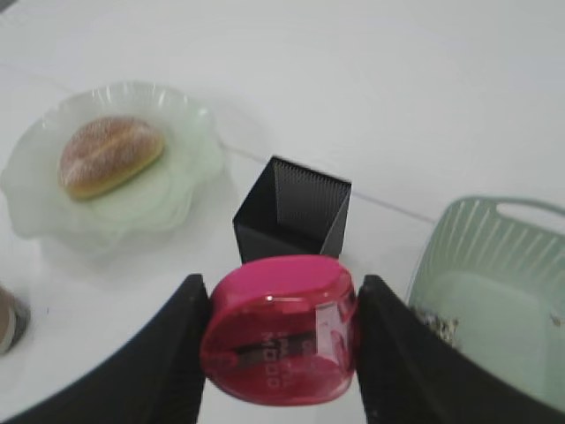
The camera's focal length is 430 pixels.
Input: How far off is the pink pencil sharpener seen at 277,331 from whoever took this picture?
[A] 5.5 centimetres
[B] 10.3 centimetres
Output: B
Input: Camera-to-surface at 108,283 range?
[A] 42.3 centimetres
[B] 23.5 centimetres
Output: A
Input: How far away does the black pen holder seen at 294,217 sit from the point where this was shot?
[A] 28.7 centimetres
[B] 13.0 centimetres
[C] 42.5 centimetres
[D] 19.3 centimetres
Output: C
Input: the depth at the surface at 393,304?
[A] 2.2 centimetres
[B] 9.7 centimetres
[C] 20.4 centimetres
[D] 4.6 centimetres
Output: B
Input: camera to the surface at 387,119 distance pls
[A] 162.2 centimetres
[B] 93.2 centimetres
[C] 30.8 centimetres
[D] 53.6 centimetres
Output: D
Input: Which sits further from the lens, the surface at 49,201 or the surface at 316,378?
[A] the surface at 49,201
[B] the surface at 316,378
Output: A
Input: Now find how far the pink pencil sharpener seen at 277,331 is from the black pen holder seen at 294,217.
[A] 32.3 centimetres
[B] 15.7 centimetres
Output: A
